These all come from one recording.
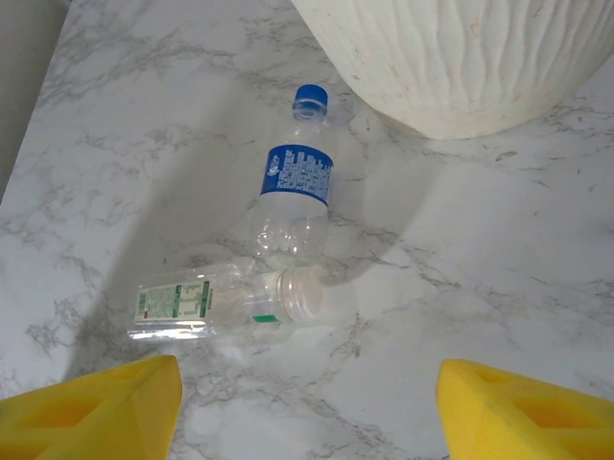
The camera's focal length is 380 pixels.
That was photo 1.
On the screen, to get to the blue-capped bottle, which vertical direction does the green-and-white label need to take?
up

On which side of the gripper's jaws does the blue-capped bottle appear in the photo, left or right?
left

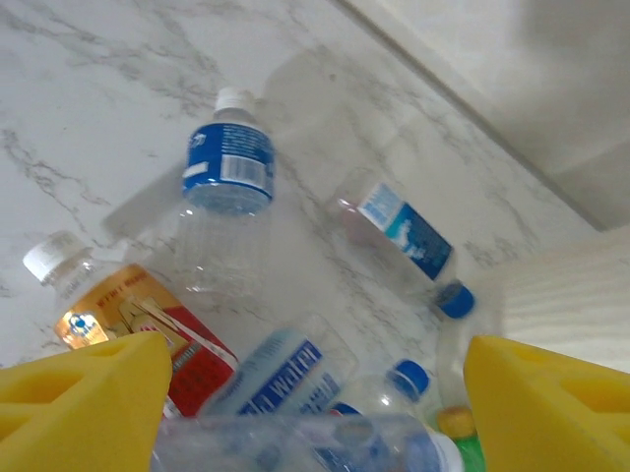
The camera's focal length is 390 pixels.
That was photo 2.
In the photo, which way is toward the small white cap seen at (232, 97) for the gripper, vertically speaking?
up

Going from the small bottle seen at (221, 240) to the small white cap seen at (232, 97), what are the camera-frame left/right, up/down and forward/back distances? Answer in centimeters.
right: 1.1, then up: 10.7, then back: 1.3

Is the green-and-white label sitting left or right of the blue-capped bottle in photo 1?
left

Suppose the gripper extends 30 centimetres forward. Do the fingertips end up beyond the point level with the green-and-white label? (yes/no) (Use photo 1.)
Yes

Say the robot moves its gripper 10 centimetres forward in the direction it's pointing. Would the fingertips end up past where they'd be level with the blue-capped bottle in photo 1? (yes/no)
No

